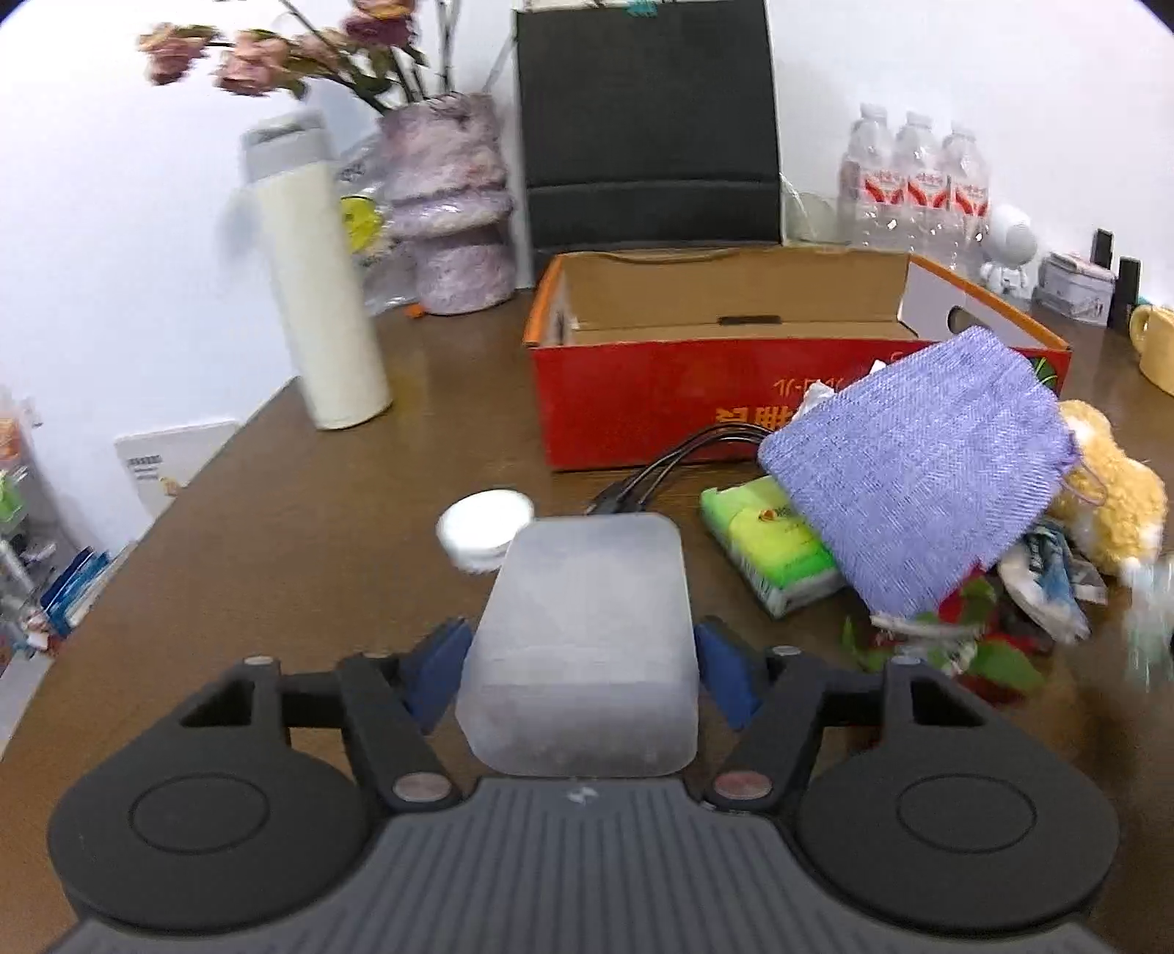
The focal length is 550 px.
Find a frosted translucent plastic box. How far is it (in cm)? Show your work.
Pixel: (580, 639)
Endpoints: (471, 647), (694, 643)
Size in the image = sqrt((694 - 471)**2 + (647 - 643)**2) = 223 px
Actual size ~ 5.4 cm
Distance from the camera = focal length * actual size / size in the image = 550 * 5.4 / 223 = 13.3 cm
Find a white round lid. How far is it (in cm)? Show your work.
Pixel: (485, 525)
Endpoints: (453, 565), (507, 489)
Size in the image = sqrt((507 - 453)**2 + (565 - 489)**2) = 93 px
Actual size ~ 4.3 cm
Distance from the camera = focal length * actual size / size in the image = 550 * 4.3 / 93 = 25.4 cm
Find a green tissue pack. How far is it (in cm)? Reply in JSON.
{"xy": [771, 544], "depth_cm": 20.1}
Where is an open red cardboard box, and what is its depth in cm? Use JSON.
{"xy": [734, 346], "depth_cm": 23.8}
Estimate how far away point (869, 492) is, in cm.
18.8
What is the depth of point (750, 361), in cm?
24.3
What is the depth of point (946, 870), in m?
0.037
